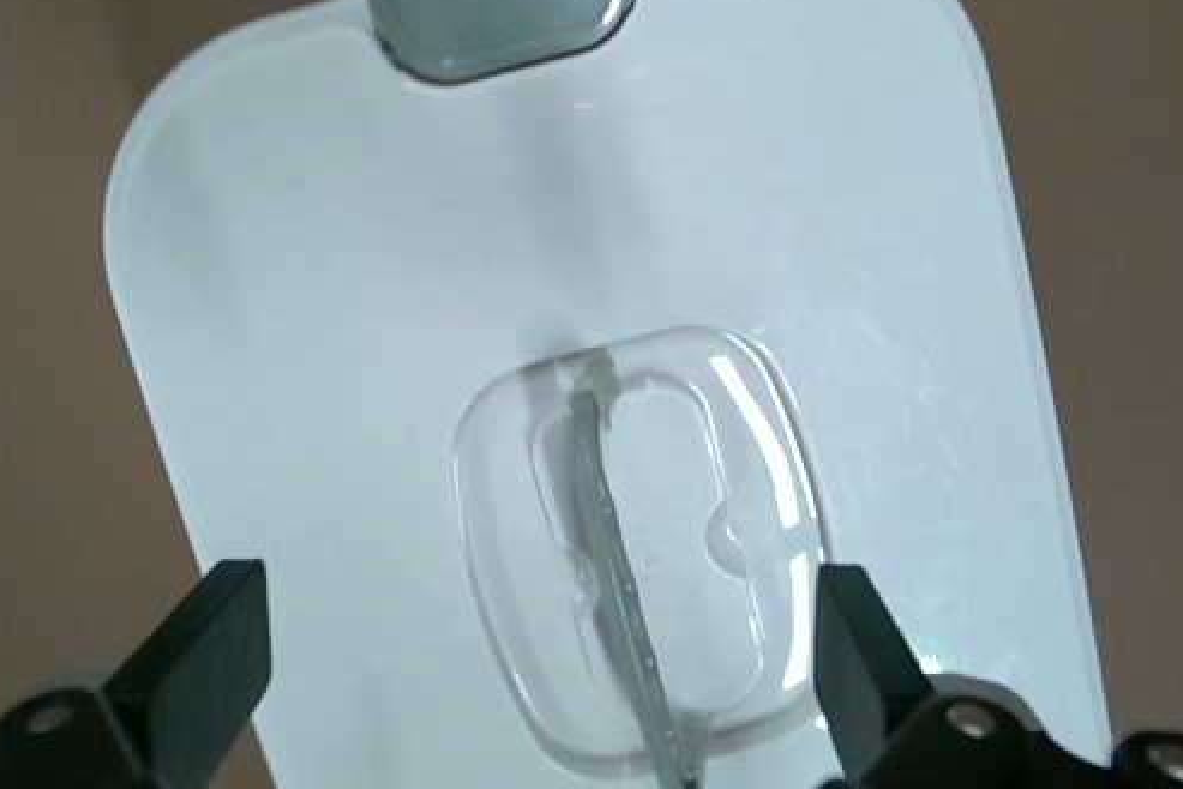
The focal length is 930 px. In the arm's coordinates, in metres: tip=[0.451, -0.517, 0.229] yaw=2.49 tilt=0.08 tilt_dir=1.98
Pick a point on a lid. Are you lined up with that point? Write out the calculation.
Lid: pixel (541, 358)
Where the gripper would land: (540, 452)
Error right in the image ≈ 0.001 m
Error up in the image ≈ 0.027 m
Image right, in the arm's axes = (cos(yaw), sin(yaw)) = (cos(2.49), sin(2.49)) = (-0.795, 0.606)
Image up, in the arm's axes = (-sin(yaw), cos(yaw)) = (-0.606, -0.795)
Move = error right × image right + error up × image up = 0.001 × (-0.795, 0.606) + 0.027 × (-0.606, -0.795) = (-0.017, -0.021) m
Target = tip + move = (0.451, -0.517) + (-0.017, -0.021) = (0.434, -0.538) m
Length of the move = √((-0.017)² + (-0.021)²) = 0.027 m
Lined up (within 0.02 m)? 0.027 ≥ 0.02, so no
